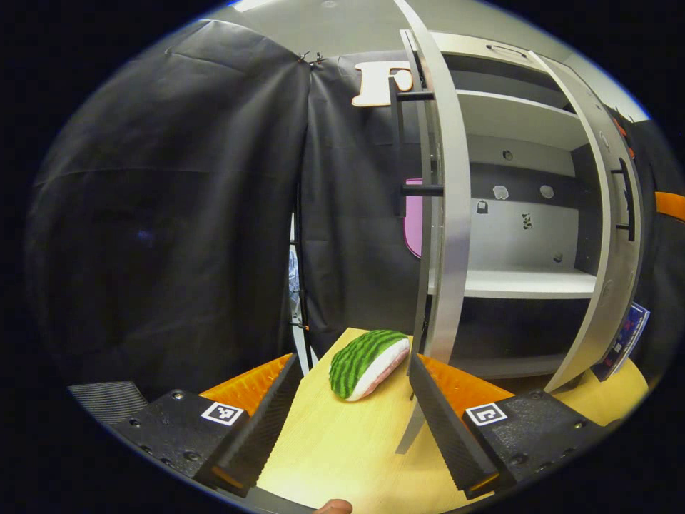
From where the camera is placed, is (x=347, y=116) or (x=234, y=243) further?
(x=347, y=116)

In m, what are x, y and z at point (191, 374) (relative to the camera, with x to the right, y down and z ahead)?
(-0.409, 0.347, 0.430)

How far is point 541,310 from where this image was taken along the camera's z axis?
43.6 cm

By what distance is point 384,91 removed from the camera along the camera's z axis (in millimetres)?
598

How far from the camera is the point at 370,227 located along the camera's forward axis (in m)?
0.716

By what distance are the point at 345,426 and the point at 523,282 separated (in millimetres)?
478

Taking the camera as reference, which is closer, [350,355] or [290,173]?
[350,355]

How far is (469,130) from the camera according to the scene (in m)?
0.469

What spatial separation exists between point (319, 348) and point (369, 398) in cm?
43.9

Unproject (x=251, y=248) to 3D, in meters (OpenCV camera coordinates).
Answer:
(-0.255, -0.029, 0.603)

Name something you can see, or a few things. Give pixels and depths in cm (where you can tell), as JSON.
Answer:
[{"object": "green striped watermelon toy", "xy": [368, 353], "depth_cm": 47.0}, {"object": "wooden table", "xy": [336, 450]}]

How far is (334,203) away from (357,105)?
1.409ft

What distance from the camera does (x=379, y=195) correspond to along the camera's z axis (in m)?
0.685

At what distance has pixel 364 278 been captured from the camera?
75.9cm

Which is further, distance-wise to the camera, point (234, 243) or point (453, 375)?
point (234, 243)

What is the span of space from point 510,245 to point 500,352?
32.9 centimetres

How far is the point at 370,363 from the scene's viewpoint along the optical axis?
44.8 centimetres

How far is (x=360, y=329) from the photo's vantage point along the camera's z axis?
0.803m
